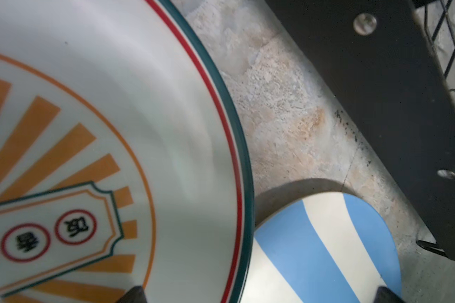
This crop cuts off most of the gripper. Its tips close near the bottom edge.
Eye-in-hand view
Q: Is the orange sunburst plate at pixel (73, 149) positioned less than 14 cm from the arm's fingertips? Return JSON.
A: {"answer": true}
